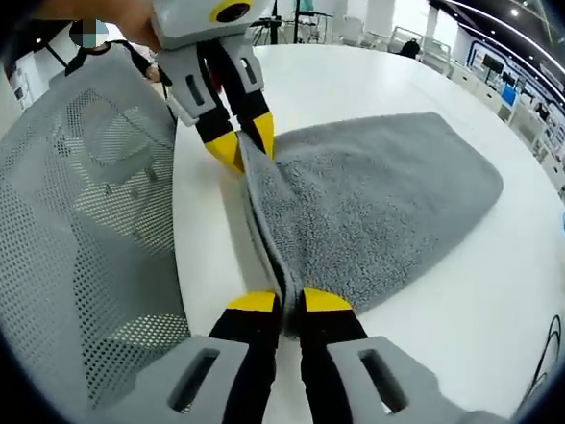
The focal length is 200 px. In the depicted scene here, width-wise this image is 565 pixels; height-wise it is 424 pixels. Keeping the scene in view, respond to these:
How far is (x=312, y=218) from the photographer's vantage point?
0.507ft

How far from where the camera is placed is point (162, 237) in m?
0.153

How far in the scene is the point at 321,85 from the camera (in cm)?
33.1

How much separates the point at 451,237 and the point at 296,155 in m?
0.176

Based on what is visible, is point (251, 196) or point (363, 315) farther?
point (251, 196)

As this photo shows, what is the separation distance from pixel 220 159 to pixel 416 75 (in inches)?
30.72

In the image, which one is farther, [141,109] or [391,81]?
[391,81]

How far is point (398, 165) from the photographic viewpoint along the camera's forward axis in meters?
0.190

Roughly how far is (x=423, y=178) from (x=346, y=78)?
317 mm

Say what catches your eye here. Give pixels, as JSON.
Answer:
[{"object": "mesh chair", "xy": [71, 235]}]

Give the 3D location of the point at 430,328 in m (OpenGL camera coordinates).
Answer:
(0.114, -0.093, -0.107)

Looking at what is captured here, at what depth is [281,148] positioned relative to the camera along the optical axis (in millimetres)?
205

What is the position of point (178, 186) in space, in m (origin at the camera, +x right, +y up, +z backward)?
(-0.106, 0.025, -0.186)

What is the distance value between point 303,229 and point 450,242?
142mm

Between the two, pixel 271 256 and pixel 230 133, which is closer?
pixel 271 256

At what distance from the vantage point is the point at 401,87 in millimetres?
368

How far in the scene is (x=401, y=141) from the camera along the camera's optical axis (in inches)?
8.57

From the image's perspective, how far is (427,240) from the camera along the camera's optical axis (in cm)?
14.4
